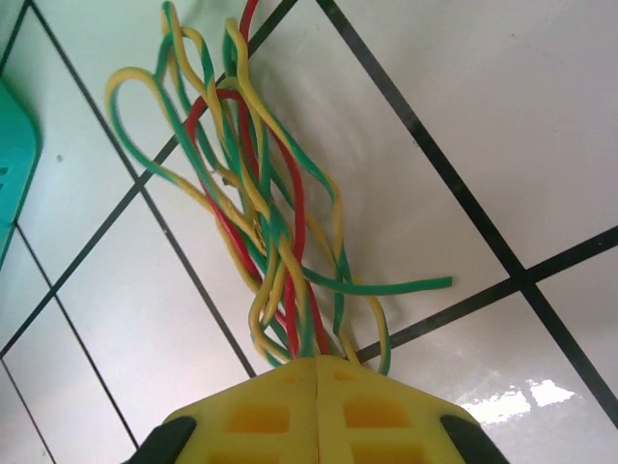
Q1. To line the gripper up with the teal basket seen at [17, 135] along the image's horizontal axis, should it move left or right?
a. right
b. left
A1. b. left

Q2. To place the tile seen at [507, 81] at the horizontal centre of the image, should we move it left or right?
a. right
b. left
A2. b. left

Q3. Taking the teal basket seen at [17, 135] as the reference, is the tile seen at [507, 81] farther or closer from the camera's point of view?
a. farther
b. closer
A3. b. closer

